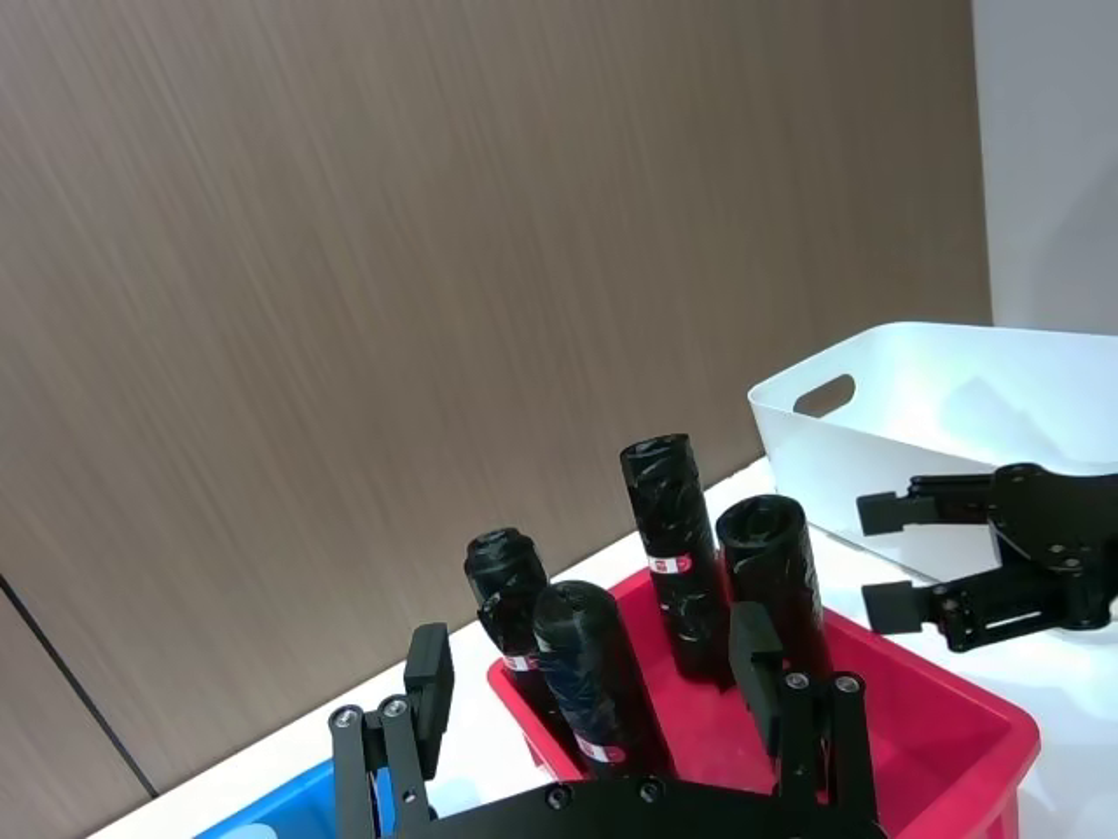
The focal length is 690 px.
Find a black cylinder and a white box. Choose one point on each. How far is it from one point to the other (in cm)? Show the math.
Black cylinder: pixel (587, 659), depth ≈ 29.5 cm
White box: pixel (949, 401), depth ≈ 63.0 cm
Difference across the image ≈ 36.5 cm
Depth difference = 63.0 - 29.5 = 33.5 cm
Total distance = √(difference across the image² + depth difference²) = √(36.5² + 33.5²) = 49.5 cm
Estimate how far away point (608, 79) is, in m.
0.574
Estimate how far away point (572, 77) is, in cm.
56.0
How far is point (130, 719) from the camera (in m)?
0.497
